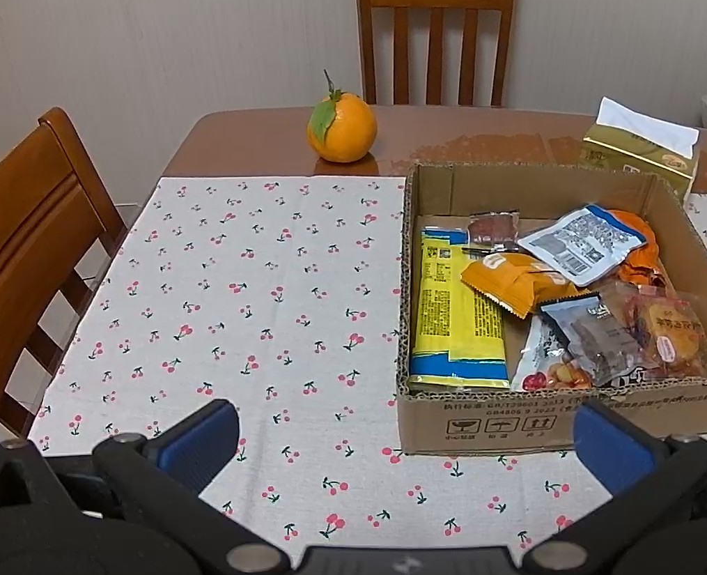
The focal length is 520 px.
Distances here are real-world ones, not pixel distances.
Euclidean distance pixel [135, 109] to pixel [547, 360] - 1.493m
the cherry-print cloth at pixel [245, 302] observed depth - 0.453m
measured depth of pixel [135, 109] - 1.443m
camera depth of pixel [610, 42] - 1.130m
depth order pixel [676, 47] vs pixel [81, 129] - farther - pixel [81, 129]
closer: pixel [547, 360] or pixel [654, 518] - pixel [654, 518]
